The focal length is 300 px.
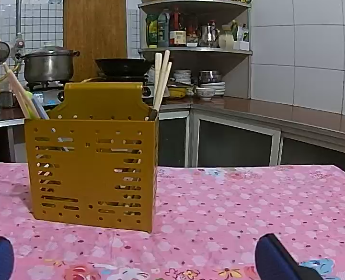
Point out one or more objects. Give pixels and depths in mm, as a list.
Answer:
- yellow perforated utensil holder (91,171): 320 mm

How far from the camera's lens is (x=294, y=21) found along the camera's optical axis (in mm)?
1572

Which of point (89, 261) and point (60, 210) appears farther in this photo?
point (60, 210)

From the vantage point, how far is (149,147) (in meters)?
0.314

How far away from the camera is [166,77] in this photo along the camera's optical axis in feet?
1.210

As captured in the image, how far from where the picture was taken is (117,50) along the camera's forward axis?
1827mm

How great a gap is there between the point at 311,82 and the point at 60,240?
64.44 inches

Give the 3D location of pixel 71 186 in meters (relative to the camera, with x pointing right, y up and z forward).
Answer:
(-0.117, -0.054, 0.325)

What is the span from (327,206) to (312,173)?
0.483ft

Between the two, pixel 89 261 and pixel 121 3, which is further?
pixel 121 3

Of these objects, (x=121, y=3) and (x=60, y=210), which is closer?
(x=60, y=210)

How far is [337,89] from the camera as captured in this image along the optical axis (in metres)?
1.437

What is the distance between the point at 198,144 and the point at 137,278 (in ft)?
4.348

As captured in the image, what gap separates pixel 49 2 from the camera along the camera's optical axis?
1.505 metres

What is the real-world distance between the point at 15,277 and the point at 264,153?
1137mm

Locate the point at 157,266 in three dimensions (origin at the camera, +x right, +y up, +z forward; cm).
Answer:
(-1.2, -12.2, 26.7)

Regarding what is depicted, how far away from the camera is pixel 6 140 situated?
1028mm

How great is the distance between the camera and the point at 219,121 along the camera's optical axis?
139.4cm
